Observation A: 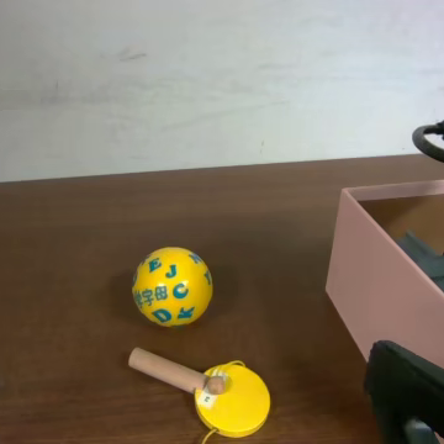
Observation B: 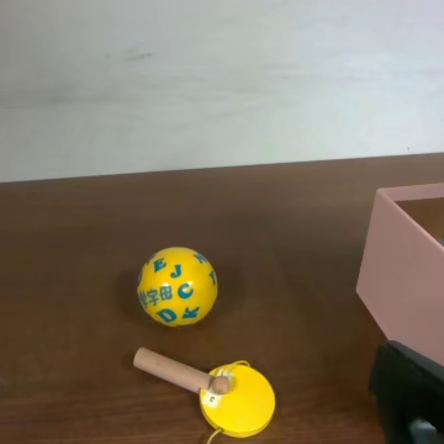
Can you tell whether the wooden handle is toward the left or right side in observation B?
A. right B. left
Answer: B. left
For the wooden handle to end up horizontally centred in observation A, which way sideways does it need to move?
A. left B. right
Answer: B. right
